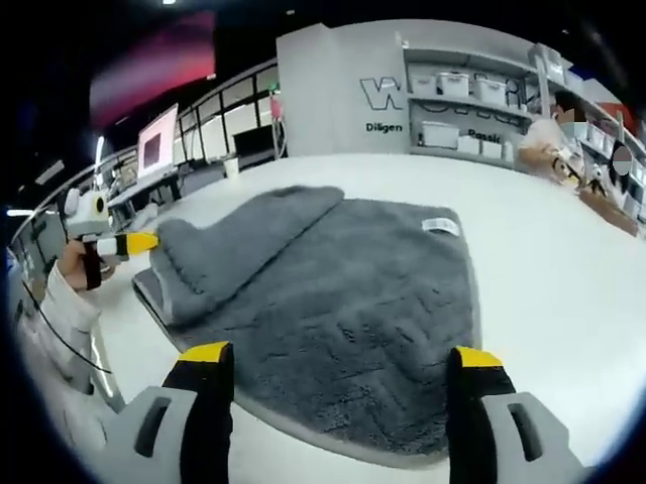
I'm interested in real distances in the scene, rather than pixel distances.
Straight-line distance, the spot at (368,311) to the spot at (402,340): 0.036 m.
When the small white label @ (441,225) and the spot at (279,279) are compared by distance to the camera, the closer is the spot at (279,279).
The vector from the small white label @ (441,225) to the spot at (476,363) has a length of 0.218 m.
The distance between the lens and the spot at (402,340) is 0.128 m.
Looking through the camera, the spot at (490,172) is about 0.598 m away.
The spot at (368,311) lies at roughly 0.155 m from the camera.
